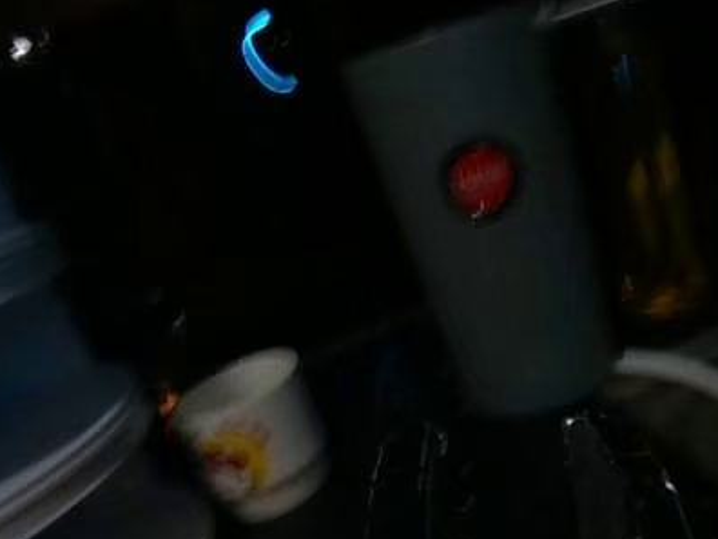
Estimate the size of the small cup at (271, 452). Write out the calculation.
True span ≈ 10.1 cm
Edge pixels: (223, 369), (300, 501)
Apparent span = √((300 − 223)² + (501 − 369)²) = 153 px
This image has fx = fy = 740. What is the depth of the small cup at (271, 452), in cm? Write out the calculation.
Distance from the camera = focal length × true span / apparent span = 740 × 10.1 / 153 = 48.8 cm
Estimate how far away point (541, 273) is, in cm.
44.8
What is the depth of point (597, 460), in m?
0.097
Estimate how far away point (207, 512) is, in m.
0.467
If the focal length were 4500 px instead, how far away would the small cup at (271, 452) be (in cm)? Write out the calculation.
Distance from the camera = focal length × true span / apparent span = 4500 × 10.1 / 153 = 297.1 cm
